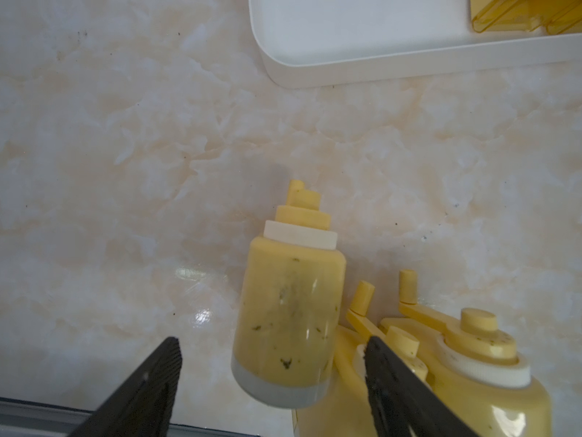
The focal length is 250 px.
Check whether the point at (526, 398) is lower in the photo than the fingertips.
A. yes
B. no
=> A
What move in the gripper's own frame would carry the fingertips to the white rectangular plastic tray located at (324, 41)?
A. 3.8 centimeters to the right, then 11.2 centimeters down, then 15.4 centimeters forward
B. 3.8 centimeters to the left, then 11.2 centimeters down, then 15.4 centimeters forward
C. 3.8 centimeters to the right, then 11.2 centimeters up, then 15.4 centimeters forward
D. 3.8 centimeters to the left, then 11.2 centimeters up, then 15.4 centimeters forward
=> C
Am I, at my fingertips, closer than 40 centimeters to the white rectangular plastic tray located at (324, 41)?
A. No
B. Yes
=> B
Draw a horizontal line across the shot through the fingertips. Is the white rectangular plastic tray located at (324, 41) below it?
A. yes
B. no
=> B
